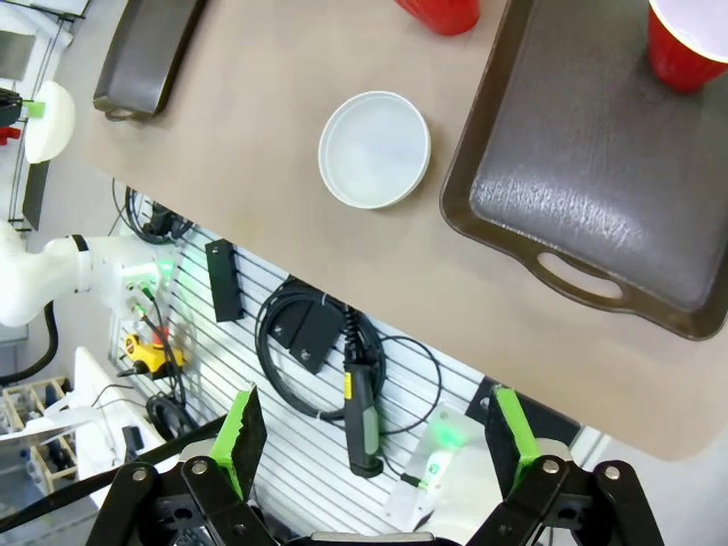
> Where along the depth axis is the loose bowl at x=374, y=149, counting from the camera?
approximately 412 mm
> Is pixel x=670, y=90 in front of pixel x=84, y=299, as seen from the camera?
yes
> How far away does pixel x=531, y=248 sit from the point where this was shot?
approximately 349 mm
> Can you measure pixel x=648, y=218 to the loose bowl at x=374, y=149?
approximately 276 mm
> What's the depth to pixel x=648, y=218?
approximately 303 mm
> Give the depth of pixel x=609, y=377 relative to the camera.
approximately 332 mm
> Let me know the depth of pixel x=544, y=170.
approximately 342 mm
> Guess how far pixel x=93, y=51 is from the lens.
approximately 2088 mm
